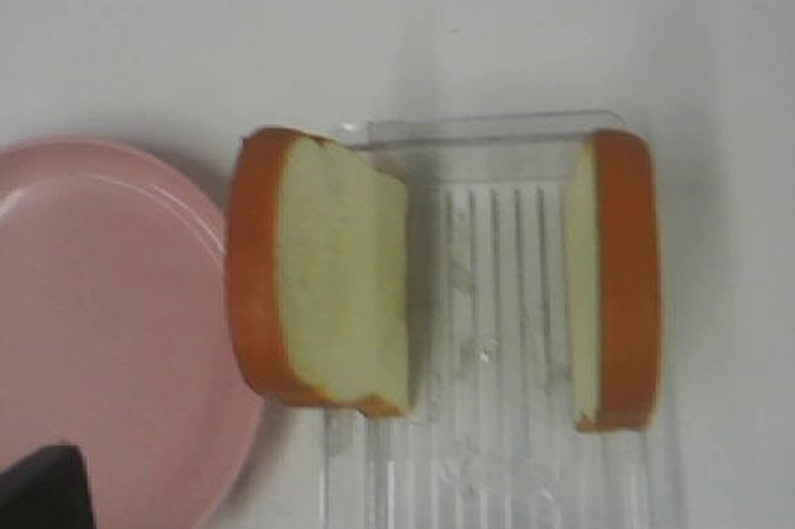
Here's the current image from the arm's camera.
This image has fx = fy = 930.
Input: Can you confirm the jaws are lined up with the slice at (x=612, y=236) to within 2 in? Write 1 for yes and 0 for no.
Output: 0
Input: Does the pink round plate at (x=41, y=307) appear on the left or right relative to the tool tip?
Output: left
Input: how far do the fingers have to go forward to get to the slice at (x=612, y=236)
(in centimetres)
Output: 18.2
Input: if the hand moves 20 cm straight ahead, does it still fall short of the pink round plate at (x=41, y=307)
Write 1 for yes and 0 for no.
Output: 1
